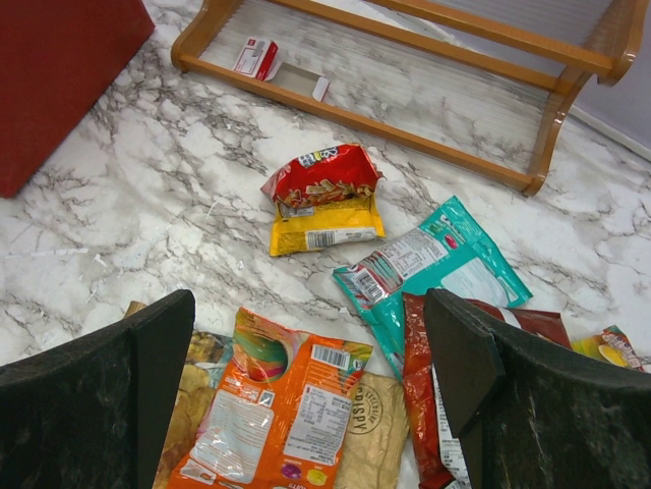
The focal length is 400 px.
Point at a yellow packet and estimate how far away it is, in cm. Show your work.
Location: (344, 221)
Edge pixels: (271, 231), (378, 215)
Apparent size = √((378 - 271)² + (231 - 215)²) = 108 px
Real size ≈ 11.8 cm
Depth = focal length · real size / apparent size = 400 · 11.8 / 108 = 43.7 cm
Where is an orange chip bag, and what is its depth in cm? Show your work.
Location: (272, 430)
Edge pixels: (213, 400), (343, 438)
Apparent size = √((343 - 213)² + (438 - 400)²) = 135 px
Real size ≈ 11.9 cm
Depth = focal length · real size / apparent size = 400 · 11.9 / 135 = 35.3 cm
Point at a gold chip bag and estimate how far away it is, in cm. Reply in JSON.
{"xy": [378, 425], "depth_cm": 37.3}
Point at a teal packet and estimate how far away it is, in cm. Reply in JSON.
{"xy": [449, 254], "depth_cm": 41.5}
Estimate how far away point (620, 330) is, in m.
0.42
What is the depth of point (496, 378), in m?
0.09
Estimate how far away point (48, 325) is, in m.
0.41
